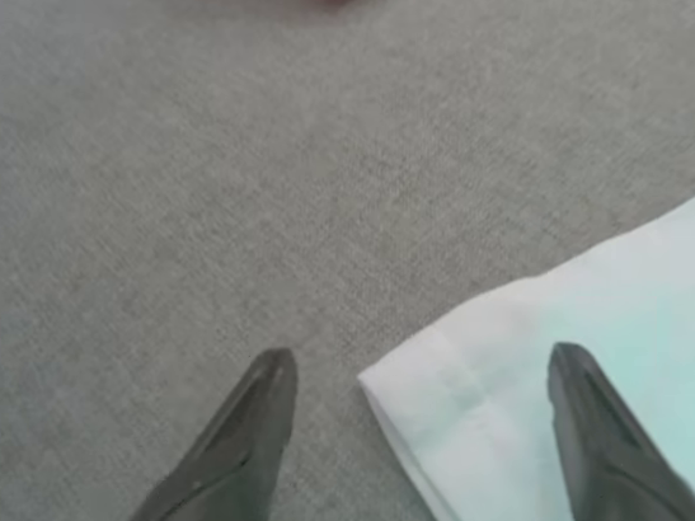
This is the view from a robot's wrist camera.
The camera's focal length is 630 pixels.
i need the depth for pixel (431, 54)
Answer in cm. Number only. 19.5
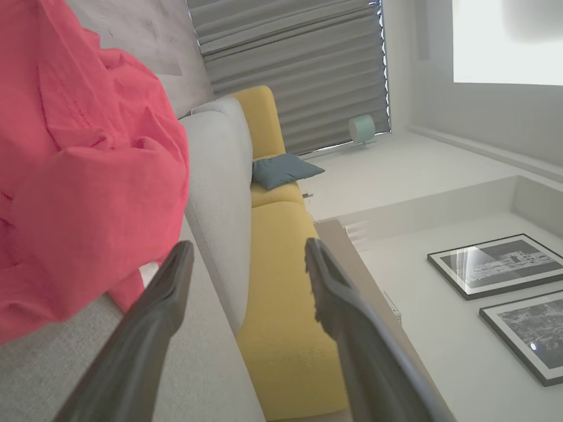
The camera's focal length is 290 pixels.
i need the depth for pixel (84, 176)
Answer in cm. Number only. 10.7
